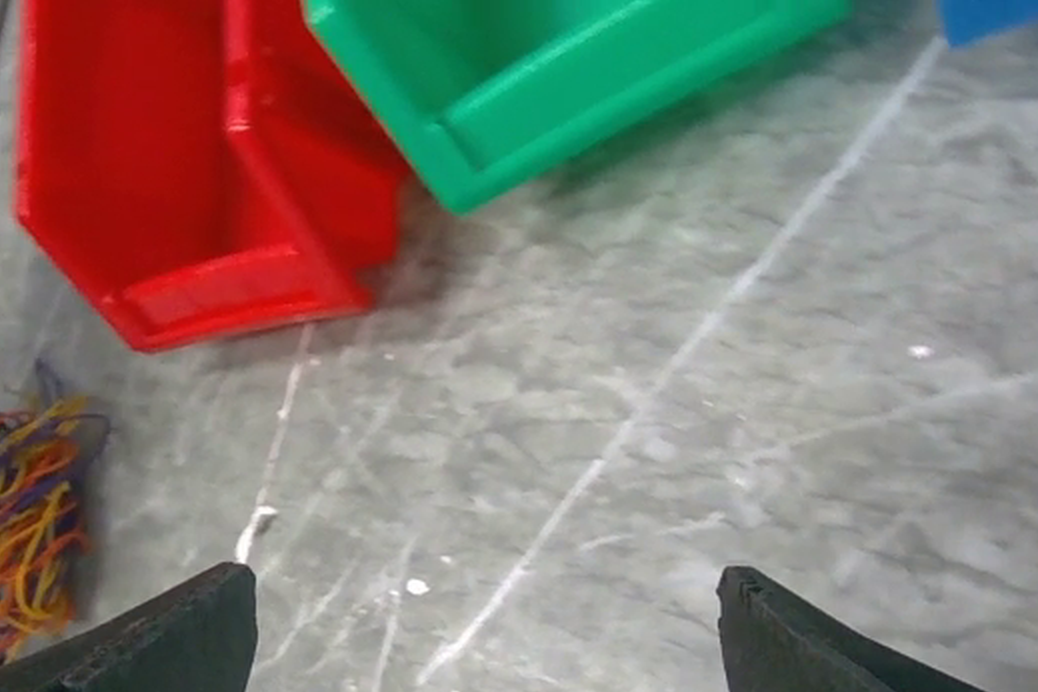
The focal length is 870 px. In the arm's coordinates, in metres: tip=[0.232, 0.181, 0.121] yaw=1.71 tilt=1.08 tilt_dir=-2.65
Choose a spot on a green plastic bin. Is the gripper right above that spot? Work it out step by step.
Green plastic bin: at (503, 81)
Going straight down, the gripper lands at: (716, 574)
Offset right in the image ≈ -0.038 m
Offset up in the image ≈ 0.134 m
Image right, in the arm's axes = (cos(yaw), sin(yaw)) = (cos(1.71), sin(1.71)) = (-0.139, 0.990)
Image up, in the arm's axes = (-sin(yaw), cos(yaw)) = (-0.990, -0.139)
Move = offset right × image right + offset up × image up = -0.038 × (-0.139, 0.990) + 0.134 × (-0.990, -0.139) = (-0.127, -0.056) m
New position = tip + move = (0.232, 0.181) + (-0.127, -0.056) = (0.105, 0.125) m
Distance to move = √((-0.127)² + (-0.056)²) = 0.139 m
Lined up (within 0.02 m)? 0.139 ≥ 0.02, so no
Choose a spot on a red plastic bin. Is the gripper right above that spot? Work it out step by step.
Red plastic bin: at (215, 171)
Going straight down, the gripper lands at: (716, 574)
Offset right in the image ≈ -0.211 m
Offset up in the image ≈ 0.168 m
Image right, in the arm's axes = (cos(yaw), sin(yaw)) = (cos(1.71), sin(1.71)) = (-0.139, 0.990)
Image up, in the arm's axes = (-sin(yaw), cos(yaw)) = (-0.990, -0.139)
Move = offset right × image right + offset up × image up = -0.211 × (-0.139, 0.990) + 0.168 × (-0.990, -0.139) = (-0.137, -0.232) m
New position = tip + move = (0.232, 0.181) + (-0.137, -0.232) = (0.095, -0.051) m
Distance to move = √((-0.137)² + (-0.232)²) = 0.269 m
Lined up (within 0.02 m)? 0.269 ≥ 0.02, so no
